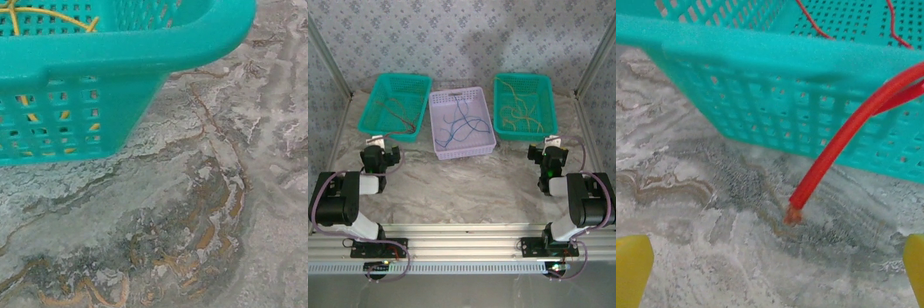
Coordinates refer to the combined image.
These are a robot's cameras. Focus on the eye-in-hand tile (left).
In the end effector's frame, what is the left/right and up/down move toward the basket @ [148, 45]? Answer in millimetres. right 1, up 49
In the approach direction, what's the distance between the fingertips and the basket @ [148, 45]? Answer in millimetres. 15
